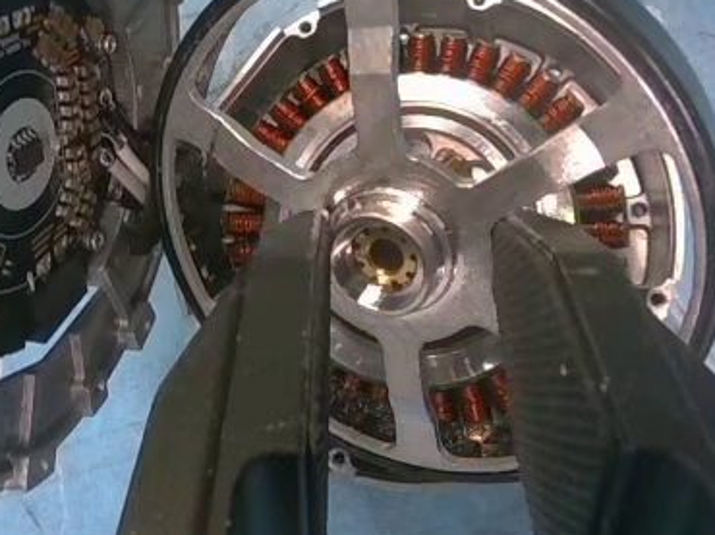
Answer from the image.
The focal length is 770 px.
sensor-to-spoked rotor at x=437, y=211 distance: 10.5 centimeters
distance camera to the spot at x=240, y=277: 8.5 centimeters
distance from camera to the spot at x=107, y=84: 11.7 centimeters
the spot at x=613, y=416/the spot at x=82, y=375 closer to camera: the spot at x=613, y=416
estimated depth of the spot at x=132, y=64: 12.1 centimeters
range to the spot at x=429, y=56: 11.0 centimeters
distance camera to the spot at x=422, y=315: 11.1 centimeters
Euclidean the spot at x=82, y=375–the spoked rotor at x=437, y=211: 6.1 centimeters
